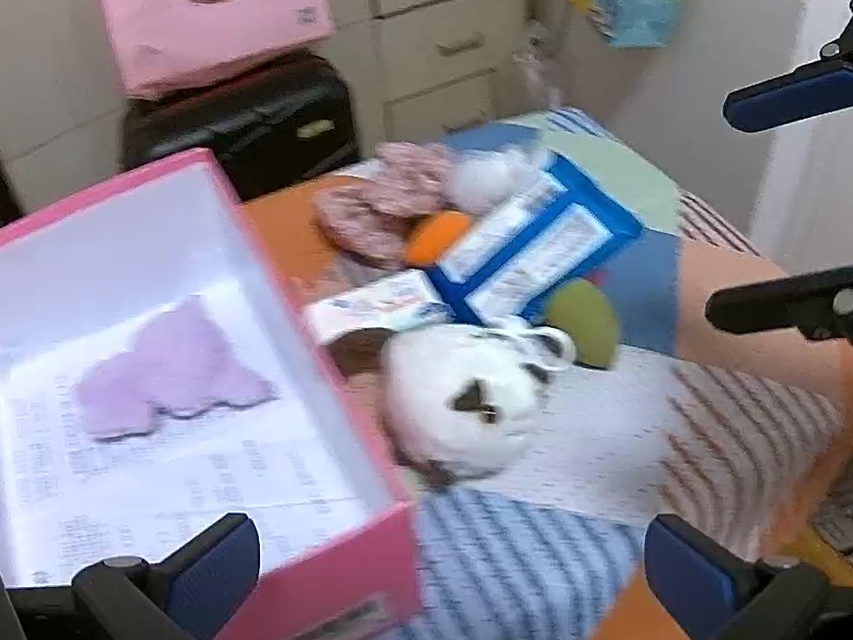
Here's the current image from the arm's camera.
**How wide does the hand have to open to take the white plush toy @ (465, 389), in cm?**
7.9 cm

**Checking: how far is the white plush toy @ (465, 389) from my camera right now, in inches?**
12.8 in

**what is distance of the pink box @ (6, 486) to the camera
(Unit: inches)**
14.2 in

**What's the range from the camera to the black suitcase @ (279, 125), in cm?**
93.6 cm

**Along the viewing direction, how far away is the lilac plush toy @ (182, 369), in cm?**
37.7 cm

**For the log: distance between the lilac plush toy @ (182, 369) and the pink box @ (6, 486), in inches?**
5.5 in

